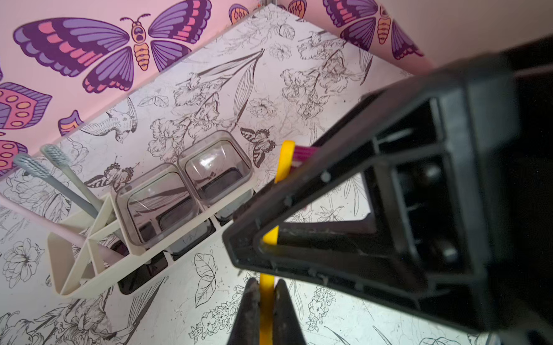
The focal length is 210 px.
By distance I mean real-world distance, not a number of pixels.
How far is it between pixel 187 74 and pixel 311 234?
50.5 cm

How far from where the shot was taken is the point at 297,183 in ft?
0.228

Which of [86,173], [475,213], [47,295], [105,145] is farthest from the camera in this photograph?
[105,145]

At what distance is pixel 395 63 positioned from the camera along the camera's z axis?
0.540 m

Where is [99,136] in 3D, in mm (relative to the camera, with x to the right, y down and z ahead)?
(-351, -66, 403)

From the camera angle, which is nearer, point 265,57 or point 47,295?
point 47,295

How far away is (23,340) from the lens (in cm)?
26.1

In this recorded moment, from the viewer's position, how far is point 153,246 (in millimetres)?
224

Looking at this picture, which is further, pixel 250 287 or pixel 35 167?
pixel 35 167

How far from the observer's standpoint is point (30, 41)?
1.056 feet

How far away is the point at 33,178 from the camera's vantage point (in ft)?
1.186

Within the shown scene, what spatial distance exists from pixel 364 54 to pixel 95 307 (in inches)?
26.91

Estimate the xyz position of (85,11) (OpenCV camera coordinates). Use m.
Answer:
(-0.336, -0.266, 0.353)

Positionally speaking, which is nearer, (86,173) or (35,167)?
(35,167)

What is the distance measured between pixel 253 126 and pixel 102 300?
350 mm

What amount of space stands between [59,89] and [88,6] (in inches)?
6.01

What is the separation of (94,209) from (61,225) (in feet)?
0.116

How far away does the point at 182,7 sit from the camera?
475 mm

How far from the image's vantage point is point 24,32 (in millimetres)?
313

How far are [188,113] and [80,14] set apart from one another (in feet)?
0.749

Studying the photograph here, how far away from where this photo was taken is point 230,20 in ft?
1.945

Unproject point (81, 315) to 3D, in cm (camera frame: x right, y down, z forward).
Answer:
(-26.6, 18.3, 27.6)

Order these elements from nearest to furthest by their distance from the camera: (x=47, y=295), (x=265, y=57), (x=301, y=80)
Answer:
(x=47, y=295) → (x=301, y=80) → (x=265, y=57)
